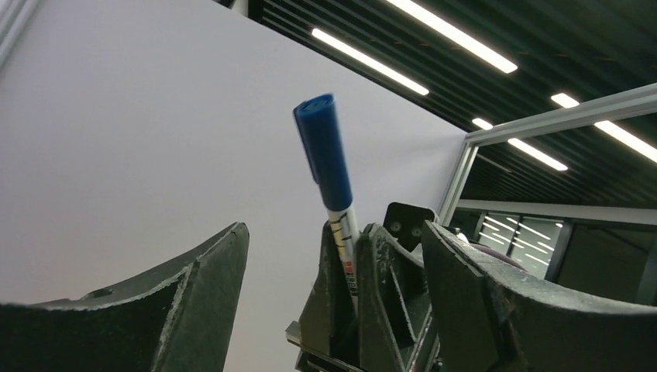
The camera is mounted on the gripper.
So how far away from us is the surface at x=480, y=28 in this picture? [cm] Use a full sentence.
The depth of the surface at x=480, y=28 is 209.5 cm.
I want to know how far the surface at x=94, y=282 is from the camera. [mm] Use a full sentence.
Seen from the camera, the surface at x=94, y=282 lies at a depth of 687 mm.
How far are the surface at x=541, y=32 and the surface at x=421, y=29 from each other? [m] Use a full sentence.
The distance separating the surface at x=541, y=32 and the surface at x=421, y=29 is roughly 0.753 m.
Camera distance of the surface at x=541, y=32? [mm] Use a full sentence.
The surface at x=541, y=32 has a depth from the camera of 1935 mm.
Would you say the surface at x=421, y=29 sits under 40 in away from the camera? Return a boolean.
false
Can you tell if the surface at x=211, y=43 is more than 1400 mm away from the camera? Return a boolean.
false
